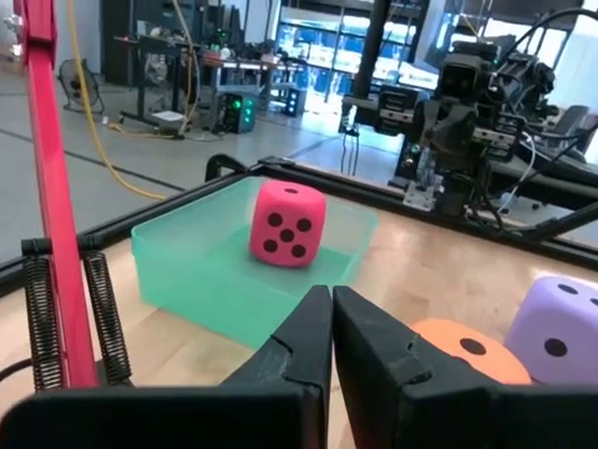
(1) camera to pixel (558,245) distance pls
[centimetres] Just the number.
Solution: 74.0
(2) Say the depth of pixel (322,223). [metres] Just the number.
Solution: 0.460
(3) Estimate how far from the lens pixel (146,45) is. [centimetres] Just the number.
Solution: 417.4
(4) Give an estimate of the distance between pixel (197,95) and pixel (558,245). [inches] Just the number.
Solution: 164.5
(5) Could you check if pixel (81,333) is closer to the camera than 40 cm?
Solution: yes
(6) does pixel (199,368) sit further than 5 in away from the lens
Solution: yes
